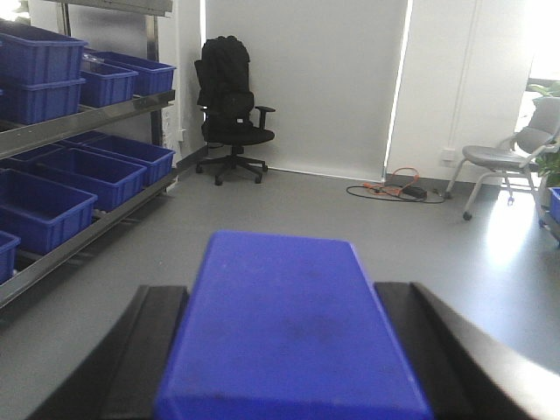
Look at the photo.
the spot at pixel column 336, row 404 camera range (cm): 7
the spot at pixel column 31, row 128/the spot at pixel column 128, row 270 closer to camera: spot at pixel column 31, row 128
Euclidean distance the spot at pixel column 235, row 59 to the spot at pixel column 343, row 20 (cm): 88
